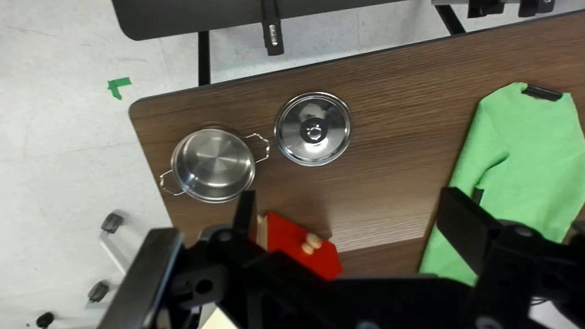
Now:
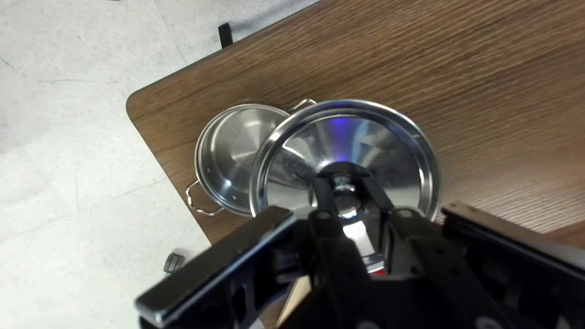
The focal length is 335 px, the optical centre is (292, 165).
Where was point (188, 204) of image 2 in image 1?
[159, 185]
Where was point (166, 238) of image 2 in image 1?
[109, 198]
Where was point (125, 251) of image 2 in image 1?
[65, 204]
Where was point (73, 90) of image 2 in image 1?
[43, 43]
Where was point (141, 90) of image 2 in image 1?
[143, 100]
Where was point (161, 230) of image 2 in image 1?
[105, 191]
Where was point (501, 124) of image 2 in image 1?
[373, 171]
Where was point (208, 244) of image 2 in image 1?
[153, 211]
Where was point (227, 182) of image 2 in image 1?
[191, 175]
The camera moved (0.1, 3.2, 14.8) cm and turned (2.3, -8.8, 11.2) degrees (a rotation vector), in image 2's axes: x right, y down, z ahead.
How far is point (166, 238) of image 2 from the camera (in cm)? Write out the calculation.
Same point in image 1: (109, 198)
Lens distortion: small
Without the rotation = (109, 198) rotated by (-2.3, 8.8, -11.2) degrees = (180, 237)
Parallax in x = 180 − 166 = 14 px
Pixels from centre = 180 − 292 = -112 px
Depth = (focal length × move right − pixels from centre × move ahead) ÷ parallax = (335 × 0.1 − (-112) × 14.8) ÷ 14 = (33.5 − (-1657.6)) ÷ 14 = 1691.1 ÷ 14 = 120.8 cm
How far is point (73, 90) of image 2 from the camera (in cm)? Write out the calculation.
Same point in image 1: (43, 43)
Lens distortion: small
Without the rotation = (43, 43) rotated by (-2.3, 8.8, -11.2) degrees = (102, 109)
Parallax in x = 102 − 73 = 29 px
Pixels from centre = 102 − 292 = -190 px
Depth = (focal length × move right − pixels from centre × move ahead) ÷ parallax = (335 × 0.1 − (-190) × 14.8) ÷ 29 = (33.5 − (-2812)) ÷ 29 = 2845.5 ÷ 29 = 98.1 cm
